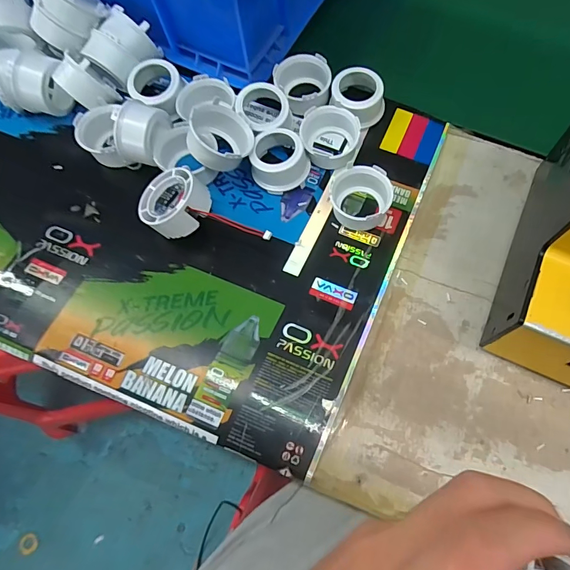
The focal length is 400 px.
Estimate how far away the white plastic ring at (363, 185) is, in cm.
34.8
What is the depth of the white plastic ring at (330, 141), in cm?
36.7
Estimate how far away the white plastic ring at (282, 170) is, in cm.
35.6
